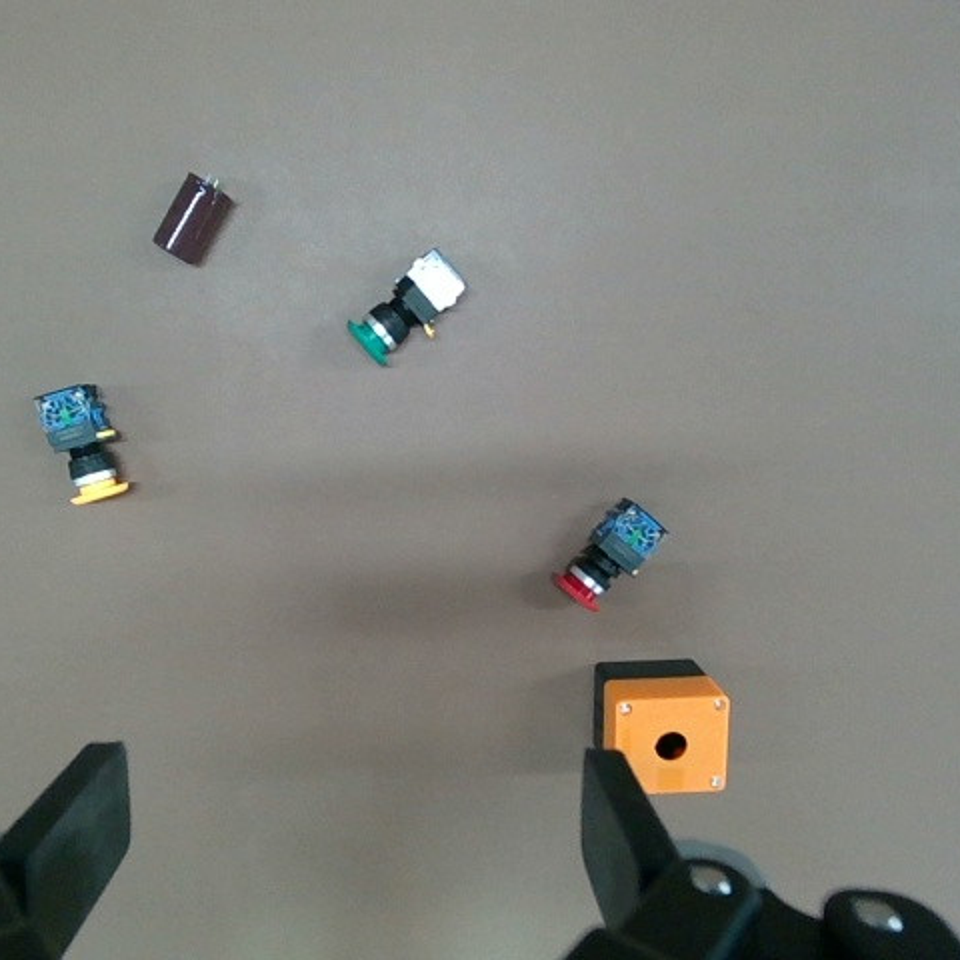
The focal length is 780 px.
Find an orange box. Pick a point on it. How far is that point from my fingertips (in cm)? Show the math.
Where the fingertips would meet: at (362, 765), depth ≈ 16.4 cm
Orange box: at (663, 711), depth ≈ 52.2 cm
Forward = object depth - fingertip depth = 52.2 - 16.4 = 35.8 cm
Right of the fingertips ≈ 18.0 cm
Down from the fingertips ≈ 9.4 cm
Total distance = sqrt(forward^2 + right^2 + down^2) = sqrt(35.8^2 + 18.0^2 + 9.4^2) = 41.2 cm
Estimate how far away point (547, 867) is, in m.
0.613
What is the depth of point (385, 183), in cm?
51.4
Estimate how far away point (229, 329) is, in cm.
53.2
